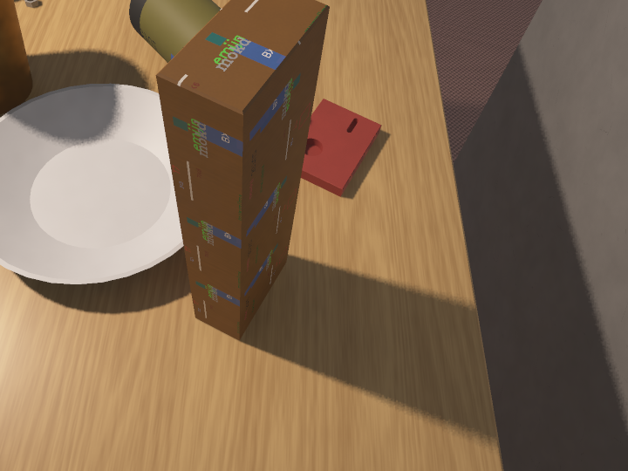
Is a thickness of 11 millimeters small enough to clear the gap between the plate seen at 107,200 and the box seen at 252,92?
yes

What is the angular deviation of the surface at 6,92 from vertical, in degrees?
7

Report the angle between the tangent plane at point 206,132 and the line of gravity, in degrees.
0

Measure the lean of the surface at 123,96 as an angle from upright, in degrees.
55

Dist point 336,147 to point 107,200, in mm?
168

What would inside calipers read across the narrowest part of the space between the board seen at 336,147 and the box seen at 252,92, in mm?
69

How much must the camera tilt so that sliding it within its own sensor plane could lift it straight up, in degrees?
58

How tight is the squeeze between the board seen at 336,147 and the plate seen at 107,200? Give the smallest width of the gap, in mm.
47

